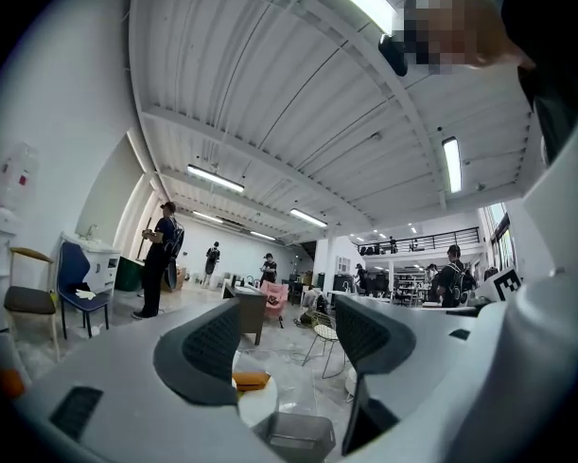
In this image, which is closer: pixel [266, 296] or pixel [183, 254]?
Answer:
Pixel [266, 296].
distance from pixel [315, 293] to pixel [183, 254]?
Answer:
4.77 metres.
Say whether pixel [371, 189] is located less than 3.2 metres from the camera that shot this. (Y/N)
Answer:
Y.
Depth-wise, pixel [328, 181] or pixel [187, 239]: which comes first?
Answer:
Pixel [328, 181].
